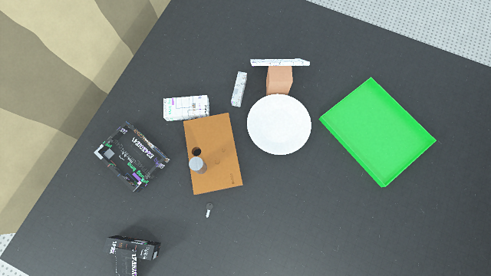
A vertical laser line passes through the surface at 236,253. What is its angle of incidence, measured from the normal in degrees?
Approximately 0°

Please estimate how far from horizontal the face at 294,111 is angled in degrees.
Approximately 27°

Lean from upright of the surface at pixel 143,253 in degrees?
Approximately 90°

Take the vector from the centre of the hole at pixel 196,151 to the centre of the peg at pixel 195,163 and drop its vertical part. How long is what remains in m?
Approximately 0.048 metres

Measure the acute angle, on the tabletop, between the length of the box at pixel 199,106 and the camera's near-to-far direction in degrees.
Approximately 84°

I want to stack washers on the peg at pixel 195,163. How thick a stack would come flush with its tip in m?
Approximately 0.070 metres

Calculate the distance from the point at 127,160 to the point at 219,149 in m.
Approximately 0.264 metres

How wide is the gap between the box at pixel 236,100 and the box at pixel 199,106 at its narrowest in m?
Approximately 0.069 metres

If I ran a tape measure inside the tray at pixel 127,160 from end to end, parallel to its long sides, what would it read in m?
Approximately 0.146 metres

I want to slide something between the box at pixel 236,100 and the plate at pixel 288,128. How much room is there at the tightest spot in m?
Approximately 0.036 metres

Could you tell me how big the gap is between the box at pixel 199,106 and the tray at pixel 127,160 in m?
Approximately 0.076 metres

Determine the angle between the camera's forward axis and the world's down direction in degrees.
Approximately 16°

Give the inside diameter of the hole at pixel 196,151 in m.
Approximately 0.027 metres

